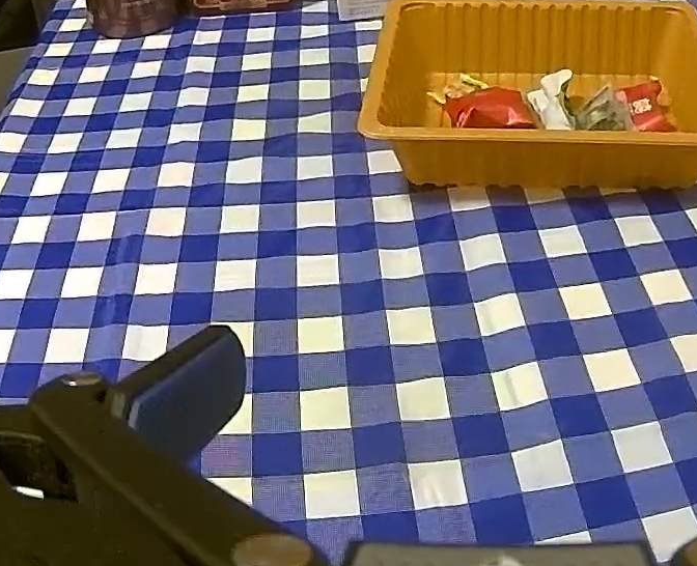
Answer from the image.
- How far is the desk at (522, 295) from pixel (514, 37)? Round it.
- 28 centimetres
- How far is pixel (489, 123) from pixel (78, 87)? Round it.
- 40 centimetres
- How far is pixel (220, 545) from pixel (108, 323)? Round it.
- 45 centimetres
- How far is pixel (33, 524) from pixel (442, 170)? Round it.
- 50 centimetres
